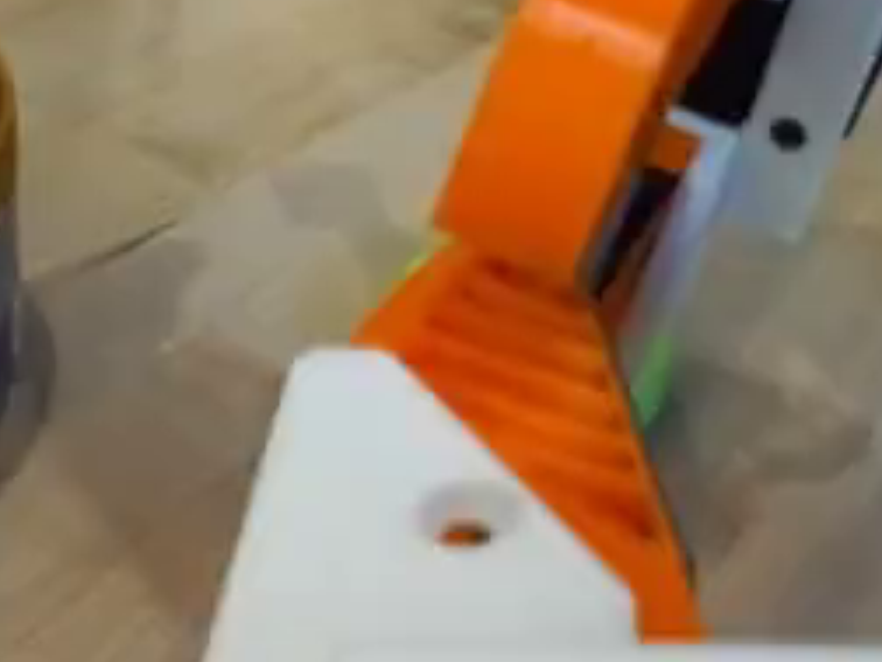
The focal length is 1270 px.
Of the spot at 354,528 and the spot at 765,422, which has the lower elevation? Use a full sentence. The one that's lower is the spot at 765,422.
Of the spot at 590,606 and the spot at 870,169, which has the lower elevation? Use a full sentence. Of the spot at 590,606 and the spot at 870,169, the spot at 870,169 is lower.
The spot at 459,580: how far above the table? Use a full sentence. Measured up from the table, the spot at 459,580 is at 21.4 centimeters.
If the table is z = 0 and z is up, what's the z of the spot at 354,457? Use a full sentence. Relative to the table, the height of the spot at 354,457 is 21.1 centimeters.
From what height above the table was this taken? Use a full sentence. The lens's height over the table is 28.2 centimeters.
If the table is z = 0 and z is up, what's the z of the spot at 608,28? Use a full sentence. The spot at 608,28 is 21.5 centimeters above the table.
